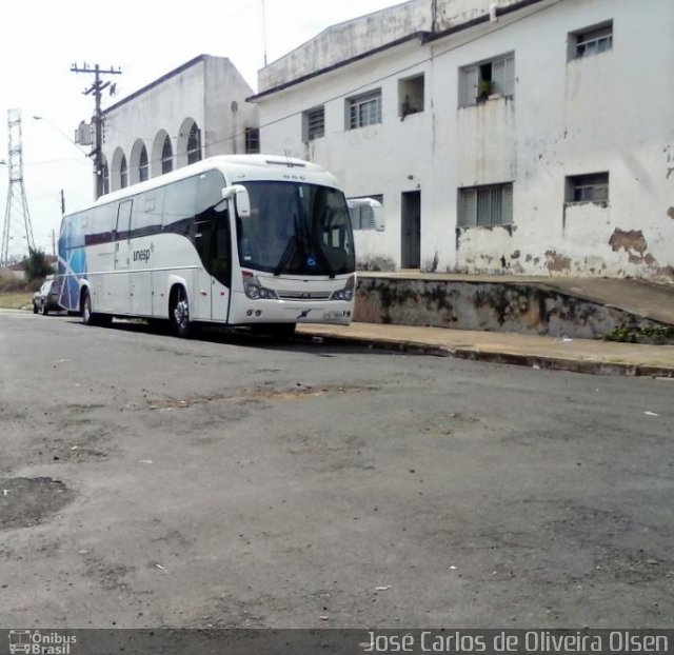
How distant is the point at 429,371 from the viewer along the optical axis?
11383mm

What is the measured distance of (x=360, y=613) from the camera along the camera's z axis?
377 centimetres

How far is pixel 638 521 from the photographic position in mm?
4898

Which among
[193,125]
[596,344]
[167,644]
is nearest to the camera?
[167,644]

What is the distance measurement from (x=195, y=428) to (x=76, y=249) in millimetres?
18722

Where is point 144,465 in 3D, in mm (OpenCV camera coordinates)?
(-1474, 1062, 6320)

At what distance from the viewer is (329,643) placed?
3.51 metres

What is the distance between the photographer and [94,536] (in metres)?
4.82

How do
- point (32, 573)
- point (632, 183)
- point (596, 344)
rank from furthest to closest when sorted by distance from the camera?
point (632, 183) → point (596, 344) → point (32, 573)

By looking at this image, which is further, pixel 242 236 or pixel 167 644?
pixel 242 236

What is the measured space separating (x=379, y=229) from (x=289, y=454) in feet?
33.7

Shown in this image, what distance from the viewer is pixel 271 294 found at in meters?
14.9

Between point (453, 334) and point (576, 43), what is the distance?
7648mm

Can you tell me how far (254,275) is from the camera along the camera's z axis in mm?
14797

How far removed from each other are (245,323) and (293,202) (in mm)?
2417

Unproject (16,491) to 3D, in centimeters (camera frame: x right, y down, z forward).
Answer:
(-220, 113, 566)

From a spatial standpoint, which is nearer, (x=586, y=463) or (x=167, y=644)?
(x=167, y=644)

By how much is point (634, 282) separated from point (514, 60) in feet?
22.6

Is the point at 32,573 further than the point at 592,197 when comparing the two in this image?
No

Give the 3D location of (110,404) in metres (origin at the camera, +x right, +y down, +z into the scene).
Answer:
(-2.41, 0.82, 8.73)

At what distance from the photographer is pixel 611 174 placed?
17.7m

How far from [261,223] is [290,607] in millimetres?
11648

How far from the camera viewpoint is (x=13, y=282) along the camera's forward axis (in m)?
69.8
